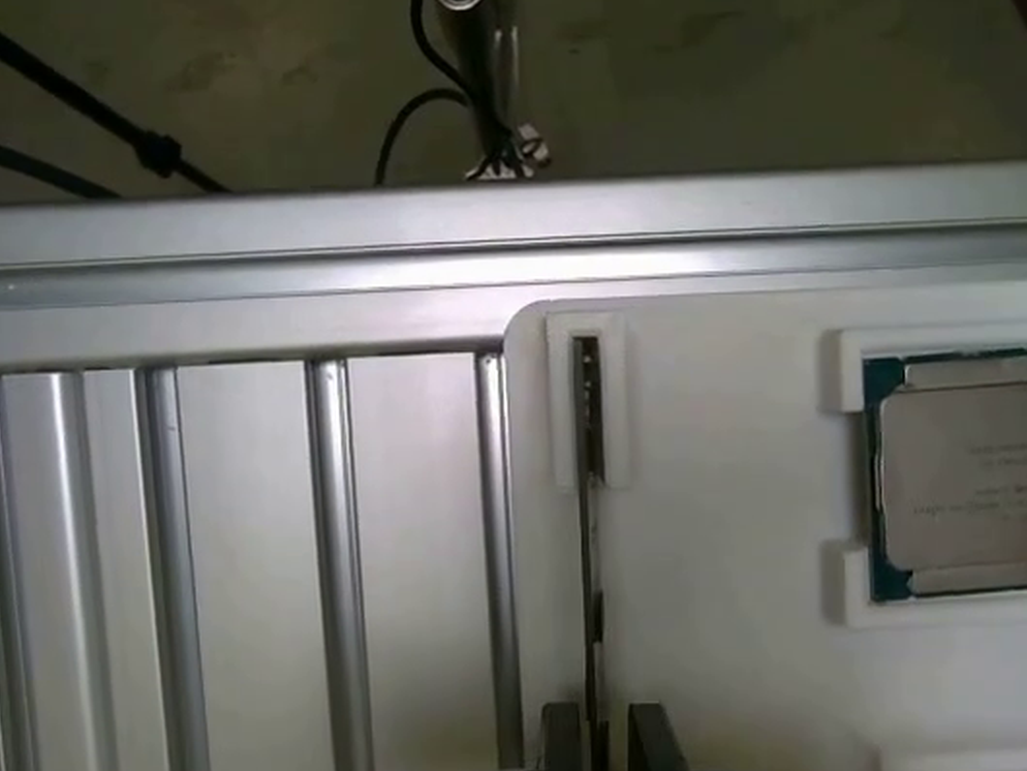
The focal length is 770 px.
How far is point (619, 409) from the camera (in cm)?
14.7
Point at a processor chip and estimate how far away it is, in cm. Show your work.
Location: (973, 432)
Edges: (964, 354), (980, 591)
Size in the image = sqrt((980 - 964)^2 + (591 - 354)^2) = 238 px
Real size ≈ 5.1 cm
Depth = focal length * real size / size in the image = 770 * 5.1 / 238 = 16.5 cm
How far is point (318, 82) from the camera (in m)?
1.001
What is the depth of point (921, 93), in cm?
100.1
